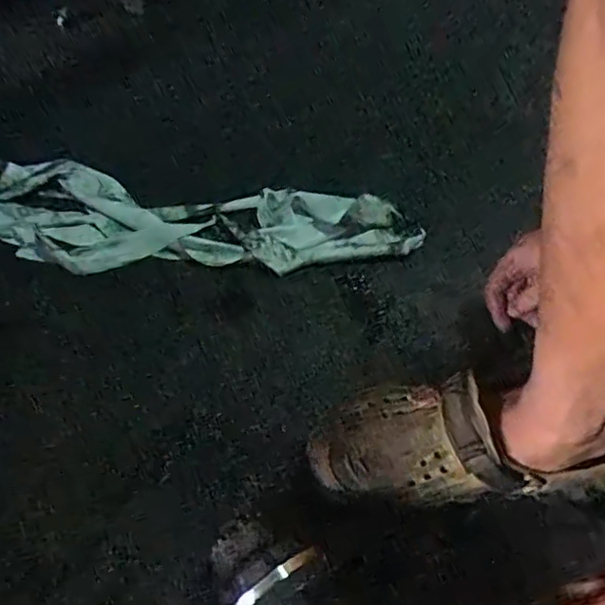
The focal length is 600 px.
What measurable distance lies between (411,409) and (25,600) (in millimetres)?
367

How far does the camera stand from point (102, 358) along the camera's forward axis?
623mm

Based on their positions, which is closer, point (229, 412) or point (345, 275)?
point (229, 412)

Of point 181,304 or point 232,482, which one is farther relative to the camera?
point 181,304

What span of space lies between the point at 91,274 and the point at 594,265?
518 millimetres

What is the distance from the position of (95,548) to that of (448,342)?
40.3cm

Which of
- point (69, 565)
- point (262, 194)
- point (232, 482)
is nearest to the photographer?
point (69, 565)

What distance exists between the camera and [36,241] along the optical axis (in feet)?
2.22

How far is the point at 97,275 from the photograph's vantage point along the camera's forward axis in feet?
2.19

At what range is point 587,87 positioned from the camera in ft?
0.90

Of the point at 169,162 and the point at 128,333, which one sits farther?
the point at 169,162

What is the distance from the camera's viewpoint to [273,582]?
39.5 cm

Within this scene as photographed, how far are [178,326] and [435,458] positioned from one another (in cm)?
30.6

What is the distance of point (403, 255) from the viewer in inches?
27.28

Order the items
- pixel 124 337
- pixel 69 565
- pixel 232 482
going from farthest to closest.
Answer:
pixel 124 337, pixel 232 482, pixel 69 565

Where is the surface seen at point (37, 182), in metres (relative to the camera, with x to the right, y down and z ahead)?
(-0.314, -0.141, 0.718)

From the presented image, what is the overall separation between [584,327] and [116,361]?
44.9 centimetres

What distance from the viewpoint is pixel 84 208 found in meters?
0.72

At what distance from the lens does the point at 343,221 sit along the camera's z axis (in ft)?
2.32

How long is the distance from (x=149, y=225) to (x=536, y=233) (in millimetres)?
414

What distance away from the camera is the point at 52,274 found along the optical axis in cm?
66.3

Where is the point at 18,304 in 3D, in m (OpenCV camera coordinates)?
(-0.303, 0.002, 0.637)

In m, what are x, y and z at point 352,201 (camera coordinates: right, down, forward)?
(0.059, -0.117, 0.718)
